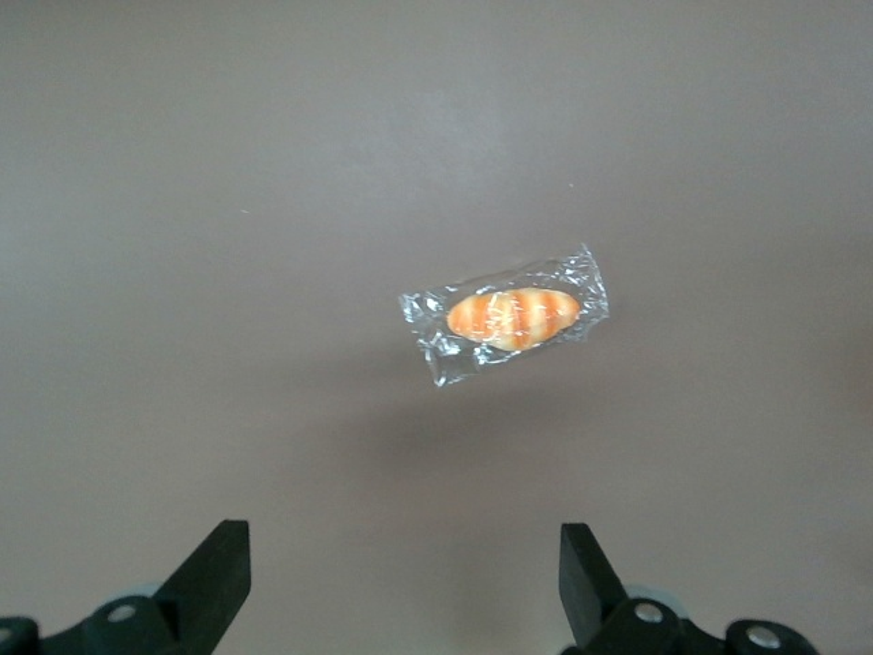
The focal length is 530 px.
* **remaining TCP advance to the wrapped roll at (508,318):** 0.374 m
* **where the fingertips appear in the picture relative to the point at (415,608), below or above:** Above
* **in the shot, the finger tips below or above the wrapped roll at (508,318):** Below
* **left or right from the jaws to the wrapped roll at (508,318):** Right
